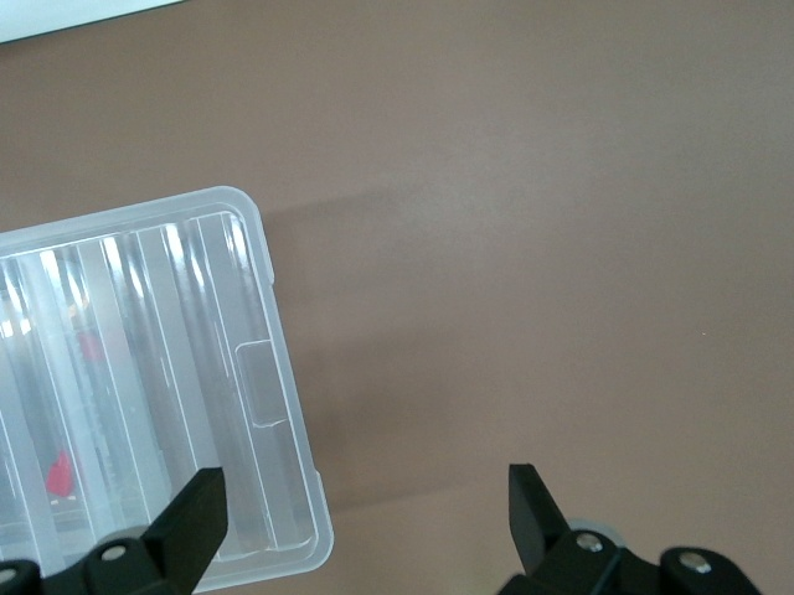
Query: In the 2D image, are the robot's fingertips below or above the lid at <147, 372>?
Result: below
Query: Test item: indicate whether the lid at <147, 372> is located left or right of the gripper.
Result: left
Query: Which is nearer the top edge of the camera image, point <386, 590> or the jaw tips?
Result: the jaw tips
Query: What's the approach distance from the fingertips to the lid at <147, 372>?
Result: 31.4 cm
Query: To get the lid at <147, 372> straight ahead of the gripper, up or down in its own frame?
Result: down
